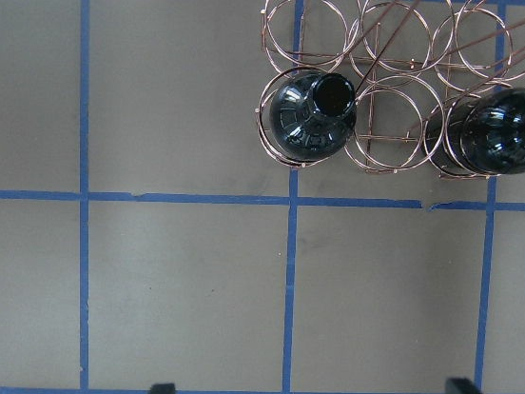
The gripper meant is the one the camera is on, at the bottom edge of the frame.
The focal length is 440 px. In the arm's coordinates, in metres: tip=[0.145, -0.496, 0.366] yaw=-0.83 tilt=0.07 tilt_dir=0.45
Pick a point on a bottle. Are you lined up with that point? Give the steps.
Bottle: at (314, 104)
Going straight down, the gripper lands at: (280, 267)
Offset right in the picture ~ 0.015 m
Offset up in the picture ~ 0.129 m
Picture right, in the arm's axes = (cos(yaw), sin(yaw)) = (cos(-0.83), sin(-0.83)) = (0.675, -0.738)
Picture up, in the arm's axes = (-sin(yaw), cos(yaw)) = (0.738, 0.675)
Move = offset right * picture right + offset up * picture up = 0.015 * (0.675, -0.738) + 0.129 * (0.738, 0.675) = (0.105, 0.076) m
Goal = tip + move = (0.145, -0.496) + (0.105, 0.076) = (0.250, -0.420) m
Length of the move = sqrt(0.105**2 + 0.076**2) = 0.130 m
Lined up (within 0.02 m)? 0.130 >= 0.02, so no
